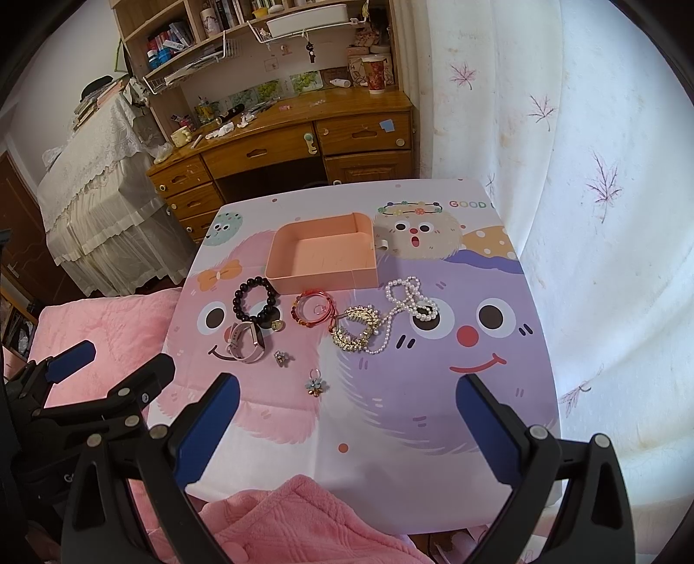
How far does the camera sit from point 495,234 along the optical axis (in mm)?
439

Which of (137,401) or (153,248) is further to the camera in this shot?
(153,248)

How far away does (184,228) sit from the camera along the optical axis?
1.285 meters

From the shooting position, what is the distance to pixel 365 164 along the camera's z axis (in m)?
0.926

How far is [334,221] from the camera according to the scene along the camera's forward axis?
18.20 inches

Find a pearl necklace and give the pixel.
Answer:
[410, 304]

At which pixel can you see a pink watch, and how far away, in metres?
(247,343), 0.399 metres

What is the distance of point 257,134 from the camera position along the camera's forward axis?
80.8cm

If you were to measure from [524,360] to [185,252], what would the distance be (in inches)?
63.53

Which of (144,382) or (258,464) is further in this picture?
(258,464)

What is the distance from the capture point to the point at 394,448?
287 mm

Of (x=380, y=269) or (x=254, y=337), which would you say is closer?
(x=254, y=337)

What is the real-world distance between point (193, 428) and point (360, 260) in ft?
1.320

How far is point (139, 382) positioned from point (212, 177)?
1.136 meters

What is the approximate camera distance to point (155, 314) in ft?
2.079

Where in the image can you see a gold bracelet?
(355,332)

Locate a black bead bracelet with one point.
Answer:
[255,299]

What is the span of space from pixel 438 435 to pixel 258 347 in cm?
27.9

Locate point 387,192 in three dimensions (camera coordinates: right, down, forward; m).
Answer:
(0.086, -0.233, 0.546)

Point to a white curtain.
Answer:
(585,174)

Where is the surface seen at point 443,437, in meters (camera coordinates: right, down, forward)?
(0.119, 0.172, 0.283)

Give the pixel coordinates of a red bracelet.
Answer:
[312, 309]

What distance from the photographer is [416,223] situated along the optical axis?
0.482 meters
